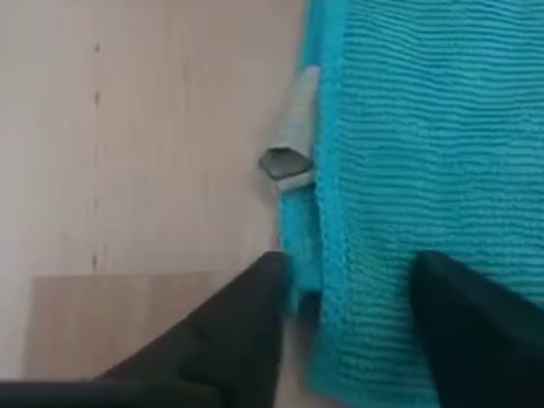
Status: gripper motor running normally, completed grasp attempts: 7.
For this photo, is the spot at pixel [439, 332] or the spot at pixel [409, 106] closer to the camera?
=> the spot at pixel [439, 332]
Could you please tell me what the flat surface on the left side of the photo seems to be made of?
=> It seems to be made of light-coloured wood, or something with a wood-grain finish.
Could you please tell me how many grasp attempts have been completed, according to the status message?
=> The status message reports 7 completed grasp attempts.
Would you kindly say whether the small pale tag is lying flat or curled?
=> The small tag is curled over into a loop.
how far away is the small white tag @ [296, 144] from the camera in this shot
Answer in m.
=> 0.114 metres
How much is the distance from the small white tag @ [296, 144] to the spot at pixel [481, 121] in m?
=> 0.040 metres
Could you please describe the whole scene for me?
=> A ribbed teal cloth with a small pale tag on its edge lies on a light wood-grain surface. Two dark, blurry gripper fingers reach in from the bottom of the view, one on either side of the cloth's edge.
